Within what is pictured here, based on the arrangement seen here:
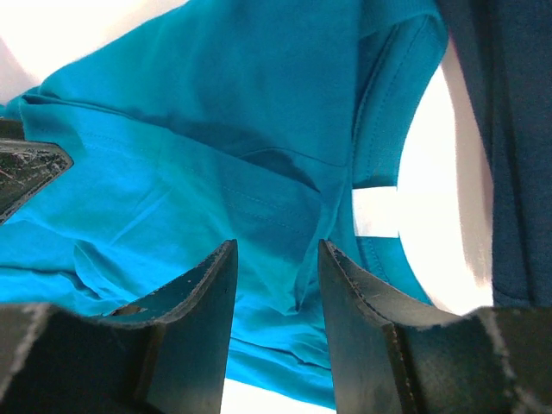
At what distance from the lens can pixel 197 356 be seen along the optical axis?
0.077 metres

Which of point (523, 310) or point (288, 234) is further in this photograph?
point (288, 234)

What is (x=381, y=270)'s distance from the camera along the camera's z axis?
0.177 m

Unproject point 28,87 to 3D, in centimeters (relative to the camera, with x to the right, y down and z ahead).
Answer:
(-15.5, -7.5, 20.6)

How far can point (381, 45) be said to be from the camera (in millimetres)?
131

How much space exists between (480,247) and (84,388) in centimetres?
17.0

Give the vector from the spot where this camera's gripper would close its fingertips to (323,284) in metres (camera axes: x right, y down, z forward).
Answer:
(0.018, 0.012, -0.020)

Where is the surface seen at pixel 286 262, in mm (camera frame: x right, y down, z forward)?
(5, 29, 182)

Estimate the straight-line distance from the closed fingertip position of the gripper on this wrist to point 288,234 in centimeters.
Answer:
2.9

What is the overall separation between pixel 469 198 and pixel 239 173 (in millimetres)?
110

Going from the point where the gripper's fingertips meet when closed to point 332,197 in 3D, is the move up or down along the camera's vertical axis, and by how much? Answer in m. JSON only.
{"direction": "up", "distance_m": 0.023}

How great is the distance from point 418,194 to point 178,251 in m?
0.139

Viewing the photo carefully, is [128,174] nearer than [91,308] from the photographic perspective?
Yes

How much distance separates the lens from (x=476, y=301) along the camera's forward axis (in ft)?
0.566

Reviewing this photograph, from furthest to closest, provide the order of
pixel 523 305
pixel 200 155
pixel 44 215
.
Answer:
pixel 44 215 → pixel 200 155 → pixel 523 305

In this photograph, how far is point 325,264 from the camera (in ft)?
0.406

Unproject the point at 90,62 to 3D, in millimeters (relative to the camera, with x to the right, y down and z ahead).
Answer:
(-97, -76, 172)

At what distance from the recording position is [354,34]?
129 mm

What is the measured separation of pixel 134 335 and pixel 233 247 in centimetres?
8.9

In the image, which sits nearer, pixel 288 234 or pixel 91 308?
pixel 288 234

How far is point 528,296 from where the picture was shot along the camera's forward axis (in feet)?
0.392

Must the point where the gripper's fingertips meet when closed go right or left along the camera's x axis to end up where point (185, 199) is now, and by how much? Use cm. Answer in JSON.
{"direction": "left", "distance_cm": 5.1}

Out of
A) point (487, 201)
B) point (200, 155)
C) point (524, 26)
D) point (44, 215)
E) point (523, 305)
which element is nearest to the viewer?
point (524, 26)

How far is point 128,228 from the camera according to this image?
0.203 metres

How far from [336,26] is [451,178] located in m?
0.082

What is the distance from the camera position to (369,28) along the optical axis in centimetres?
12.7

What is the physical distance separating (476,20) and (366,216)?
0.091m
